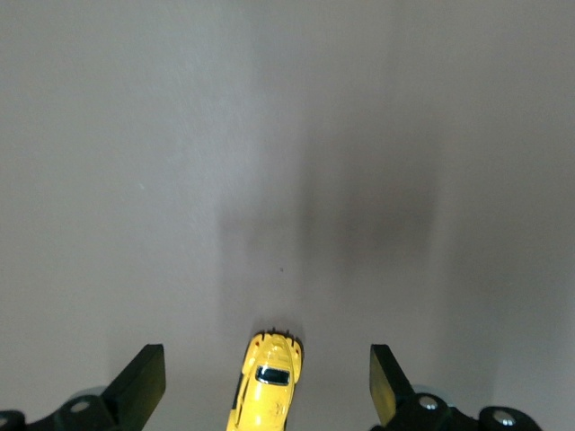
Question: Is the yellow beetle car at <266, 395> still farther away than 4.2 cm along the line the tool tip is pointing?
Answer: Yes.

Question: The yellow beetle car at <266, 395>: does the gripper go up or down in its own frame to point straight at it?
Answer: Down.

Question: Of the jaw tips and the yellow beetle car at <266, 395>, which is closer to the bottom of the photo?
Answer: The yellow beetle car at <266, 395>.

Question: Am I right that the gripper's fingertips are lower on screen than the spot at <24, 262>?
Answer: Yes.

